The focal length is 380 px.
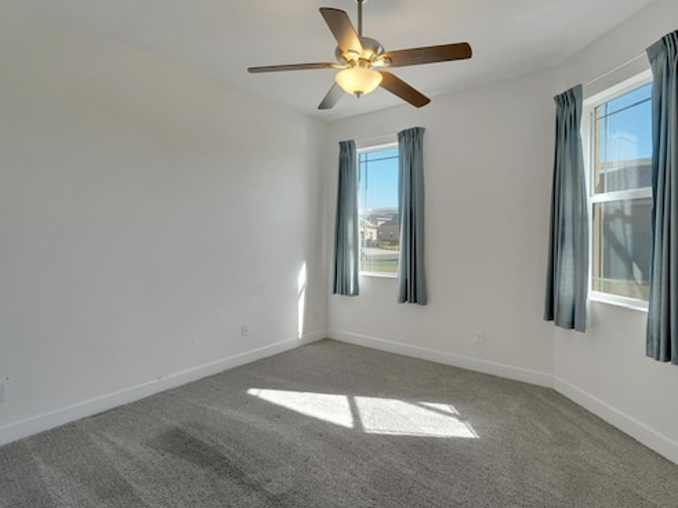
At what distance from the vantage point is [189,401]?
310 cm

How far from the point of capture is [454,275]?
3802mm

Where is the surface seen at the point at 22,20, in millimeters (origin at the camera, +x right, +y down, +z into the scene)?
(-2021, -1506, 2510)

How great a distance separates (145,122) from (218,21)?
1054 mm

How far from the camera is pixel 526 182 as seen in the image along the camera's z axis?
3286mm

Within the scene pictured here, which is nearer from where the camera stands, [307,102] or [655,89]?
[655,89]

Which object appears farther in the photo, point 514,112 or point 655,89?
point 514,112

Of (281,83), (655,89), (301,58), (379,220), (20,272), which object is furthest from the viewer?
(379,220)

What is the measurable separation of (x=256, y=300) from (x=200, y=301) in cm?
63

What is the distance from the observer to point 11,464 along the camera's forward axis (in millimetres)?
2306

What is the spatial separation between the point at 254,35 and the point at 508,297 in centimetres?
304

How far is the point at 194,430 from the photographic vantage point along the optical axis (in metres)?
2.64

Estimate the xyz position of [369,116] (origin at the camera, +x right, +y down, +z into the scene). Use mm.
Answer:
(368, -1634, 4437)

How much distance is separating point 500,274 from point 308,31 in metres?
2.61

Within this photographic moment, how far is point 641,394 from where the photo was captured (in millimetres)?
2364

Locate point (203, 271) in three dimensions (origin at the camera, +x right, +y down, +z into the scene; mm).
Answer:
(-1235, 152, 3584)

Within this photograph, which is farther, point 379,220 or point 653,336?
point 379,220

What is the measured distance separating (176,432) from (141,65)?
9.09ft

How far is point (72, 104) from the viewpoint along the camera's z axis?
2737 millimetres

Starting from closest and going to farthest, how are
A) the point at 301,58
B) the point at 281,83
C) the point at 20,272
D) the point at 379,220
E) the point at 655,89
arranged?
the point at 655,89 → the point at 20,272 → the point at 301,58 → the point at 281,83 → the point at 379,220

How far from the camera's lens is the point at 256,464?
2.24 meters

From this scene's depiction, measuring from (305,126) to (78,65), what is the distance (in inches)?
90.4

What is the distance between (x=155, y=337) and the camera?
326cm
